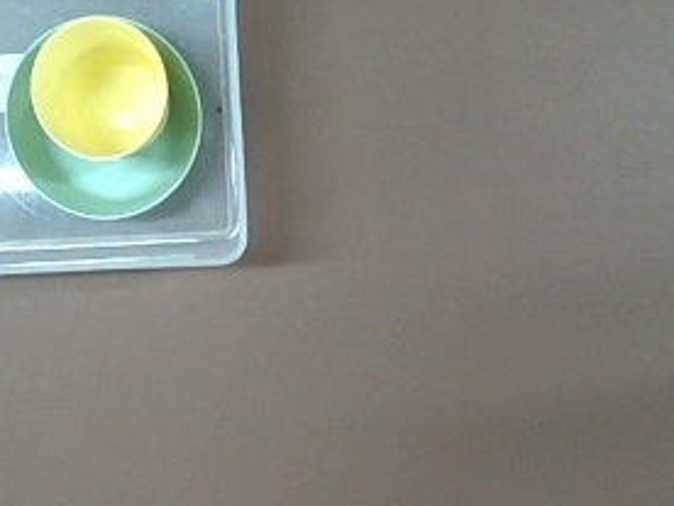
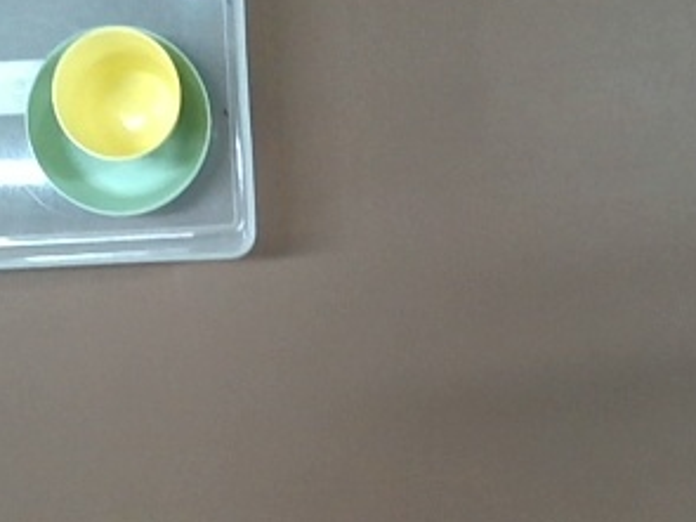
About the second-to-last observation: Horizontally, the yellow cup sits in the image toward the left.
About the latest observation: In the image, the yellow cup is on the left.
